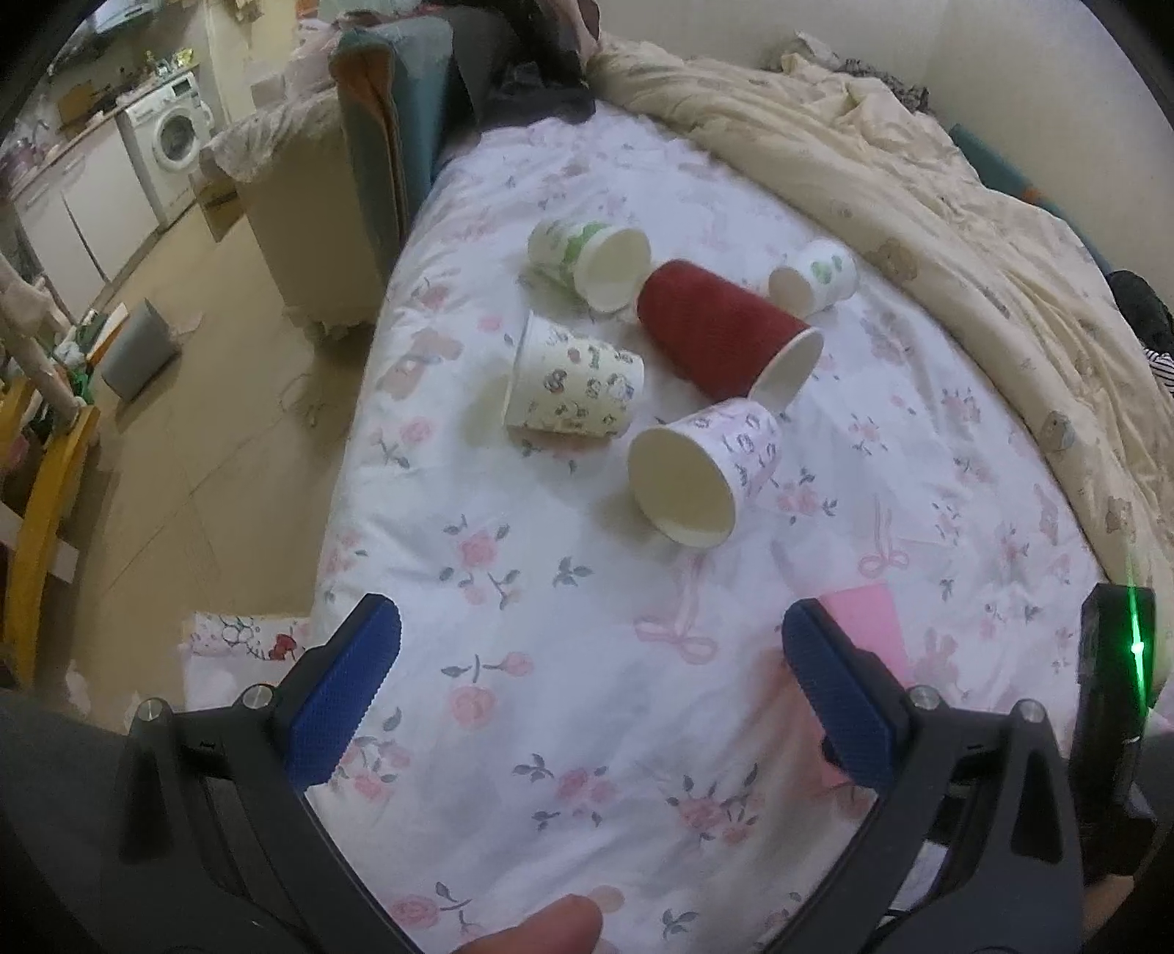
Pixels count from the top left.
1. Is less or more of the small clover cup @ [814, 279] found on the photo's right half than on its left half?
more
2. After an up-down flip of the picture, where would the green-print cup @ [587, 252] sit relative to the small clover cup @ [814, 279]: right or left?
left
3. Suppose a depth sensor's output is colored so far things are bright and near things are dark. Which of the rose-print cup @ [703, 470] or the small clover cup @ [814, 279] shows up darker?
the rose-print cup
